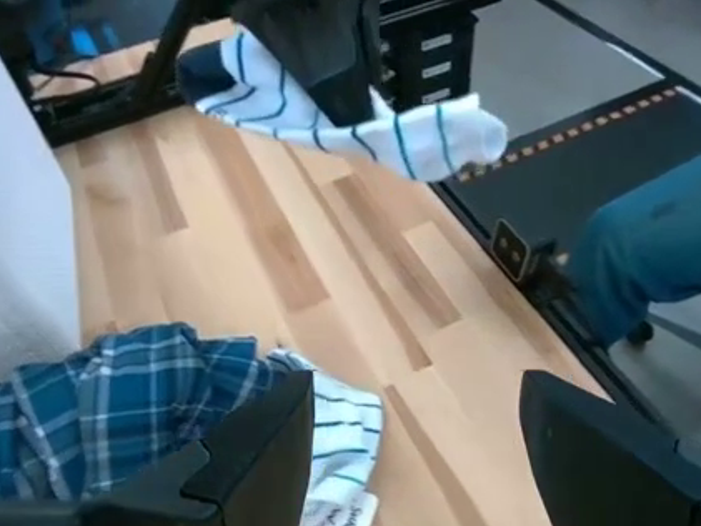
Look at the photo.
How far must the end effector travel sideways and vertically to aim directly at the cloth at [238, 87] in cm? No need to be exact. Answer: left: 7 and up: 6
Is the gripper to the left of the plaid garment at [42, 436] in the image? (yes/no) Answer: no
In the eye-in-hand camera, how far vertically is the plaid garment at [42, 436] from the gripper's approach line in cm? No need to be exact. Answer: down: 11
Teleop check — nudging the hand 30 centimeters forward, would it still be short of the plaid garment at [42, 436]? (yes/no) Answer: no
Depth estimate for the cloth at [238, 87], please. (Unit: cm) No need to be exact. Just the number. Answer: 25
